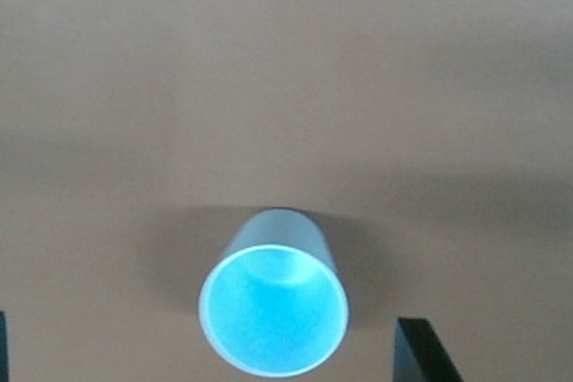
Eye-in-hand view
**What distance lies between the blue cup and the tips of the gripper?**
10.2in

